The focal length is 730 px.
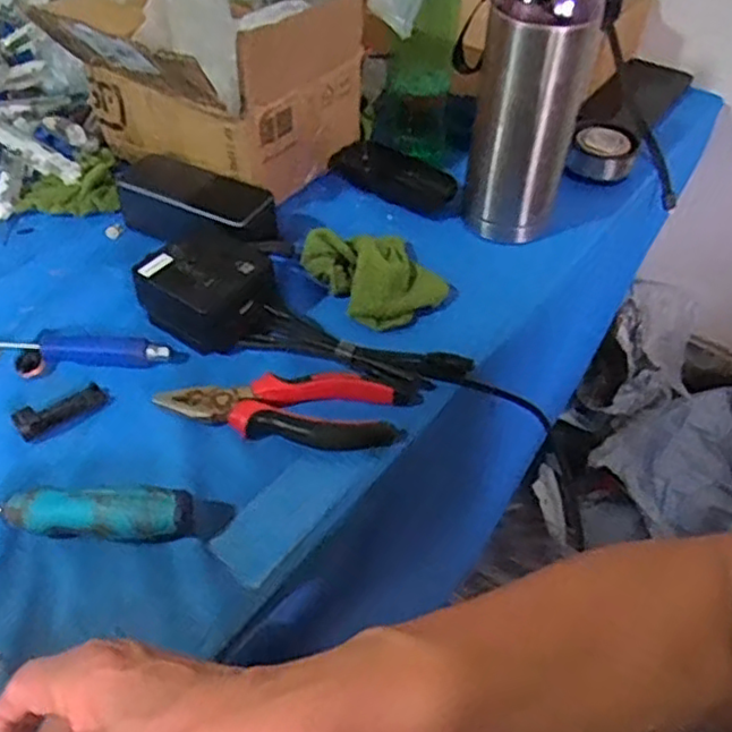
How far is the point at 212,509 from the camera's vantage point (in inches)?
17.32

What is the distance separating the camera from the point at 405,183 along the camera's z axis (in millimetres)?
669

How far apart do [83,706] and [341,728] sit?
104 millimetres

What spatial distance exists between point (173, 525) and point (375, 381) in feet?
0.57

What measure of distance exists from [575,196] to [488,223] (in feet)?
0.31

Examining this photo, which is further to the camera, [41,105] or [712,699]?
[41,105]

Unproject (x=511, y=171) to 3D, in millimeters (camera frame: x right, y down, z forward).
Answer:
(116, -155, 586)

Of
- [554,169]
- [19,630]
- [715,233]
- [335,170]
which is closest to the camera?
[19,630]

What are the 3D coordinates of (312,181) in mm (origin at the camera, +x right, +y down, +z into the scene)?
(-50, -170, 677)

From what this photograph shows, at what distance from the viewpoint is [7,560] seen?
1.359 feet

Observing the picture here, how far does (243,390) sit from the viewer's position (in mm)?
488

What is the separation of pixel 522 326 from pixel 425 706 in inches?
16.22

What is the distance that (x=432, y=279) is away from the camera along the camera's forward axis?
580 mm

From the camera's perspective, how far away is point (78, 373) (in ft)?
1.67

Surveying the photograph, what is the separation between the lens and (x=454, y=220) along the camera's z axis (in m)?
0.64

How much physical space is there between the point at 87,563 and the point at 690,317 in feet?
2.79

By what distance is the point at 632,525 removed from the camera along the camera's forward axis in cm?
100.5

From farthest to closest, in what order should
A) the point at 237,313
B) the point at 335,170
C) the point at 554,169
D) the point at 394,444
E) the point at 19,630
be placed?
the point at 335,170, the point at 554,169, the point at 237,313, the point at 394,444, the point at 19,630

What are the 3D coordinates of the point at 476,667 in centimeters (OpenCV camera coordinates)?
(4.6, 12.5, 30.3)

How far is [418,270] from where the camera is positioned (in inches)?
23.03

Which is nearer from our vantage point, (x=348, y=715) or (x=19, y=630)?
(x=348, y=715)

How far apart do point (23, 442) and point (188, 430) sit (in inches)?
4.13

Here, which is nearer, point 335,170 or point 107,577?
point 107,577
